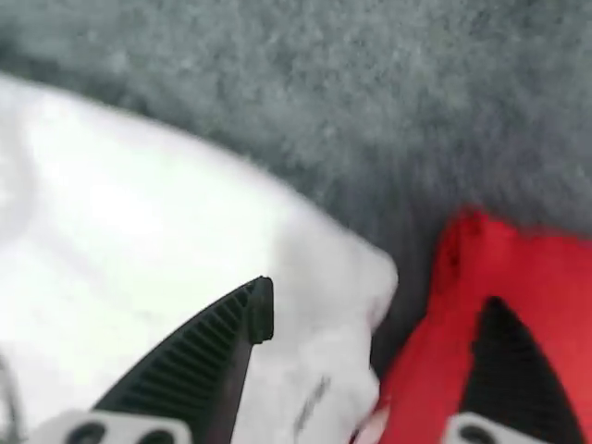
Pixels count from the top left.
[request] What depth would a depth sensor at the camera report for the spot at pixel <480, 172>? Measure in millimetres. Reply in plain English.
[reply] 158 mm or so.
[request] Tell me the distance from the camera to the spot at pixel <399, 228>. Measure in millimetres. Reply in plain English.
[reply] The spot at pixel <399, 228> sits about 161 mm away.
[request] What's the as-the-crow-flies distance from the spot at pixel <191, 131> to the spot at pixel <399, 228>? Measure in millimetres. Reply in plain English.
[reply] Close to 84 mm.
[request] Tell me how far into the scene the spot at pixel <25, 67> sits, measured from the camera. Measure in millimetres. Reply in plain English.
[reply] Its depth is about 129 mm.
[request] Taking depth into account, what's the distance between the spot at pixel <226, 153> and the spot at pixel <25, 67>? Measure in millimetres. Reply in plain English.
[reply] It's about 66 mm.
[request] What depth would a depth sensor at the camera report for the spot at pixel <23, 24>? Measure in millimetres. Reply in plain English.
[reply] The depth is 125 mm.
